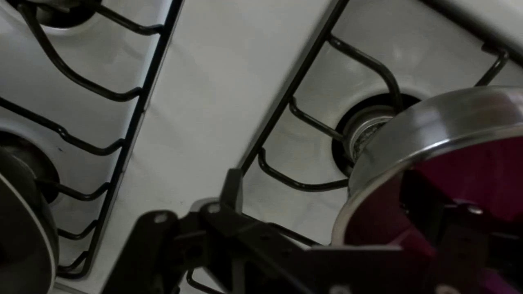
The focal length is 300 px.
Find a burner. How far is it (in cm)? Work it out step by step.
Position in the image: (365, 117)
Edge pixels: (334, 160), (385, 93)
Apparent size = √((385 - 334)² + (160 - 93)²) = 84 px
Real size ≈ 8.2 cm
Depth = focal length × real size / apparent size = 300 × 8.2 / 84 = 29.3 cm
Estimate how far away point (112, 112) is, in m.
0.289
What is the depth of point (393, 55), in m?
0.252
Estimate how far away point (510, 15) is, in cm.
22.0
